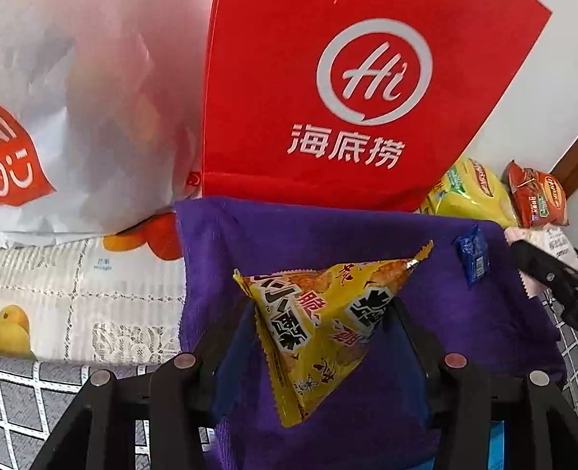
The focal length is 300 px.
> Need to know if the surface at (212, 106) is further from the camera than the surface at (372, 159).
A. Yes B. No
B
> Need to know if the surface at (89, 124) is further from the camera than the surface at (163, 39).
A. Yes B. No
B
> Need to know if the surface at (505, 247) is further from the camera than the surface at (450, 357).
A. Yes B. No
A
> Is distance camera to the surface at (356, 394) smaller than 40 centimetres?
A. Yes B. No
A
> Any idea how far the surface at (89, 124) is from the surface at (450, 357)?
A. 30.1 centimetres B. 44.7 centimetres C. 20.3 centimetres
C
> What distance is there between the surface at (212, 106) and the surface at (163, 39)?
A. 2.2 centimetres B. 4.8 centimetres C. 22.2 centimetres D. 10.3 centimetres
D
